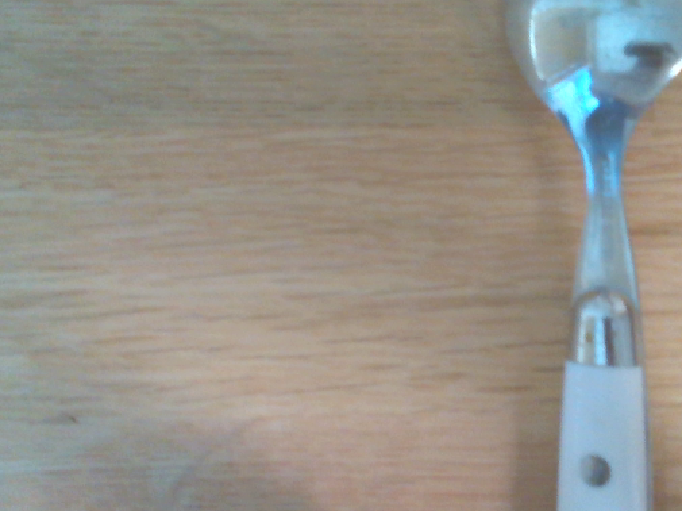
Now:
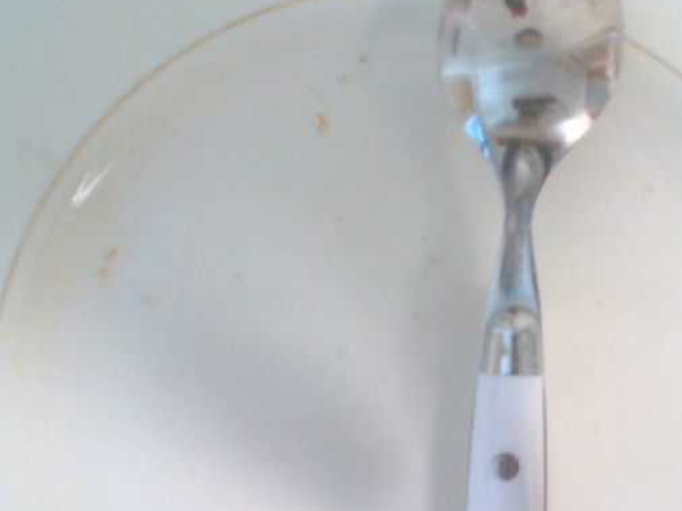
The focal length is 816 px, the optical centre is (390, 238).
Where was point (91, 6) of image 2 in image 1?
out of view
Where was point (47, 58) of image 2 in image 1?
out of view
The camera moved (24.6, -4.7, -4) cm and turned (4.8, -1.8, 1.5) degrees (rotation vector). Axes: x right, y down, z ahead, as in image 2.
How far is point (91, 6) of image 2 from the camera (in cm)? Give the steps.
In image 1: out of view, so can't triangulate
Depth ~ 16.6 cm
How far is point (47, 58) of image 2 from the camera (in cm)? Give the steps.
In image 1: out of view, so can't triangulate
Depth ~ 16.7 cm
